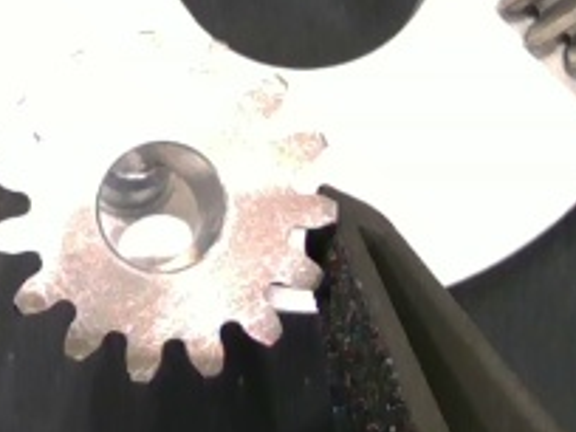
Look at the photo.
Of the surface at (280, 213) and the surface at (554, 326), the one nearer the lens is the surface at (280, 213).
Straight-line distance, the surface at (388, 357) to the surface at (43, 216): 0.041 m.
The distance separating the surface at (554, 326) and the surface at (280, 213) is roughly 0.098 m.
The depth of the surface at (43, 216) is 0.104 m.
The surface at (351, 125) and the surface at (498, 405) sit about 0.095 m from each other.
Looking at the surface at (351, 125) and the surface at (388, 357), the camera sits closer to the surface at (388, 357).
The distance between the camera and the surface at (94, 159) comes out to 0.106 m.
